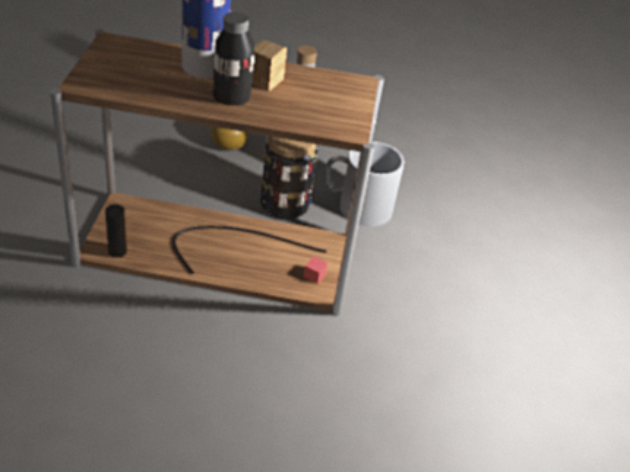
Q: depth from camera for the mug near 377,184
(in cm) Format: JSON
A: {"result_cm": 124.1}
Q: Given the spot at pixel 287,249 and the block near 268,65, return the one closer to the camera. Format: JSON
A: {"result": "block near 268,65"}
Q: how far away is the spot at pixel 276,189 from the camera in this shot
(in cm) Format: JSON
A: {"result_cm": 124.4}
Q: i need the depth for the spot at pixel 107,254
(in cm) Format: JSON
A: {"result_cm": 116.9}
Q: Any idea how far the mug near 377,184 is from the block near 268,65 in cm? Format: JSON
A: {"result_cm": 32.7}
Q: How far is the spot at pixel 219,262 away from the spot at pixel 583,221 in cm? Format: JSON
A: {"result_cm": 63.7}
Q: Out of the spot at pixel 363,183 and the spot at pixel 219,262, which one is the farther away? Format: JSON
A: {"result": "spot at pixel 219,262"}
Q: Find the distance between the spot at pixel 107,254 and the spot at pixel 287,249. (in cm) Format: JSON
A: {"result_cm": 27.1}
